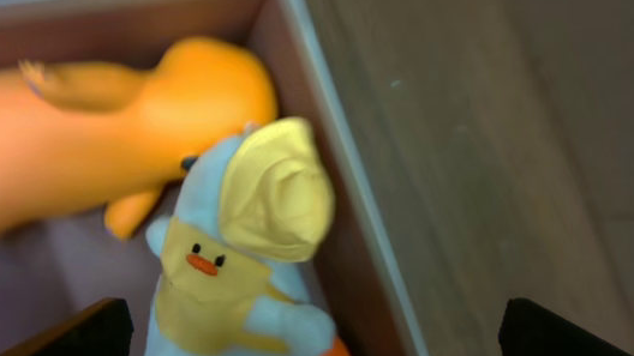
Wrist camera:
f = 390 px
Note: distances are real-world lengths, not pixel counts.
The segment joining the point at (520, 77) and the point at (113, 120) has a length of 31cm.
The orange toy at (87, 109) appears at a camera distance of 14cm.
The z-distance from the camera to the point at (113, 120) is 15cm.
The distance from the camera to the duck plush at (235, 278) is 16cm.
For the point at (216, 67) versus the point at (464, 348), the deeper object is the point at (464, 348).
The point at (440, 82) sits 29cm from the camera.
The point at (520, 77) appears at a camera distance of 32cm.
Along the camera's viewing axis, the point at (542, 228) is 31cm out.
